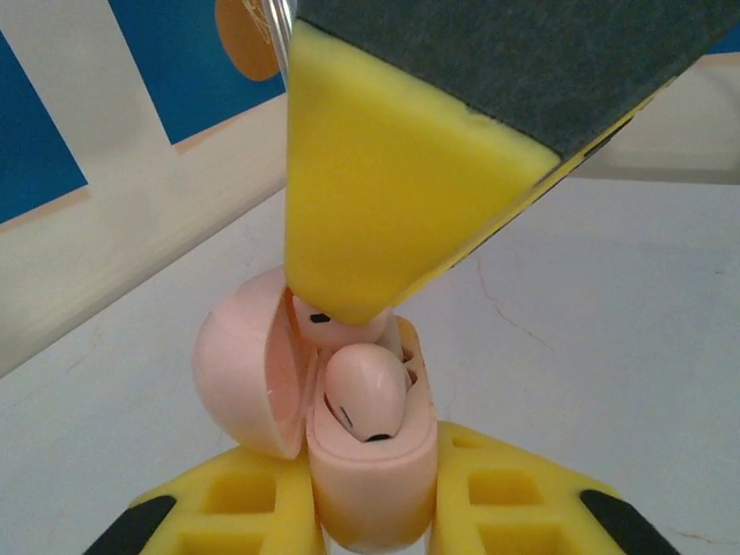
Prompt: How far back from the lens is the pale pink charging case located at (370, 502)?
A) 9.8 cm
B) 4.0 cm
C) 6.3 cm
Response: C)

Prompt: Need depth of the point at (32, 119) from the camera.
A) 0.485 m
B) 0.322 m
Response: A)

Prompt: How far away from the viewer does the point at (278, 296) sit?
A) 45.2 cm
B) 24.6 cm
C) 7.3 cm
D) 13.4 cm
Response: C)

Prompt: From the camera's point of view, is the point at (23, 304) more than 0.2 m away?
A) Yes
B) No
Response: A)

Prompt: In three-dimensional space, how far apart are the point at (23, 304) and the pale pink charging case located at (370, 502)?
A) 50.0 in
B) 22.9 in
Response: B)

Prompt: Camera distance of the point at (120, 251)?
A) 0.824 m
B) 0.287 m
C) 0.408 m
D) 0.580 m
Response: D)

